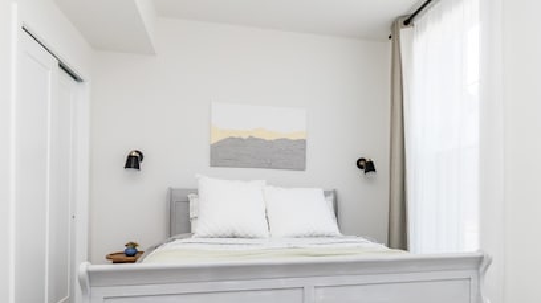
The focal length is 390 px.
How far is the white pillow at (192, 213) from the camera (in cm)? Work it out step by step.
Edges: (192, 193), (194, 232)
Physical span ≈ 31.6 cm
Span in pixels = √((194 - 192)² + (232 - 193)²) = 39 px
Distance from the camera = focal length × physical span / span in pixels = 390 × 31.6 / 39 = 316.0 cm
